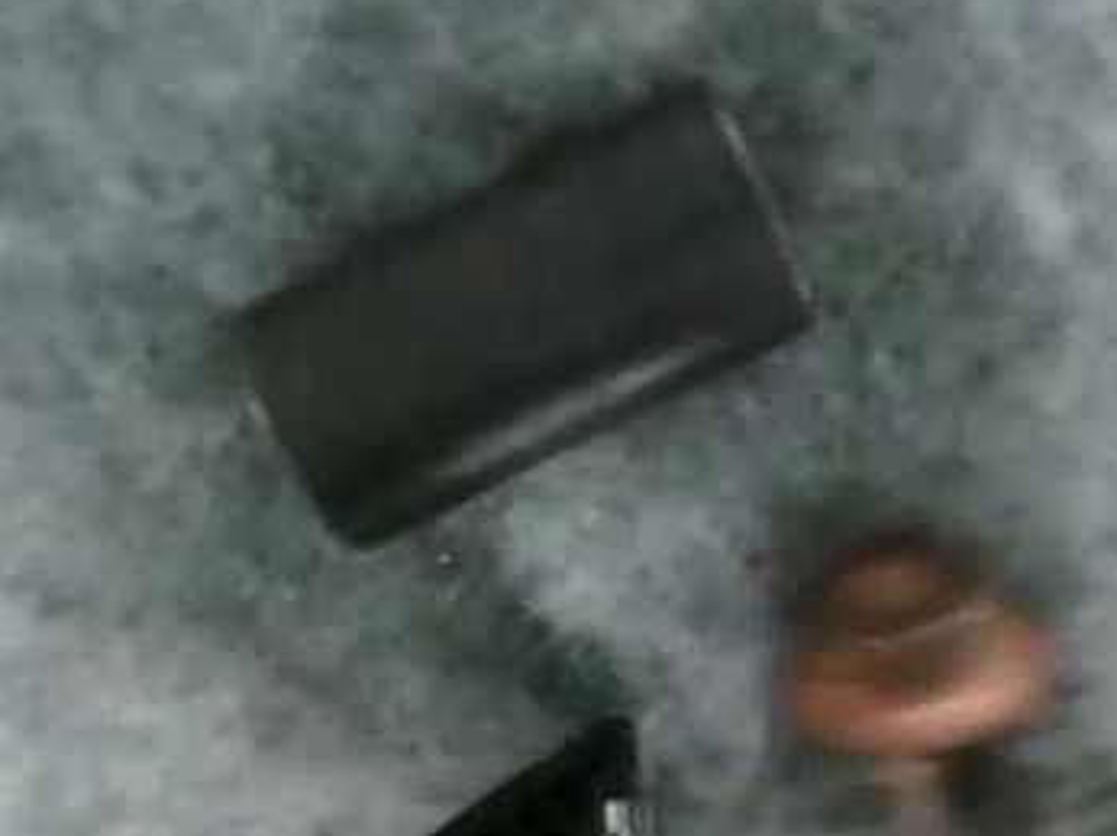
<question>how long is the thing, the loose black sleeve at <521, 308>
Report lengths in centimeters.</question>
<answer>3.3 cm</answer>
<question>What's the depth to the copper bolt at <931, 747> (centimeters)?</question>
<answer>10.8 cm</answer>
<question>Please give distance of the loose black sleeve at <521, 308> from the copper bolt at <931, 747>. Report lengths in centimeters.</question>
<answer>4.5 cm</answer>
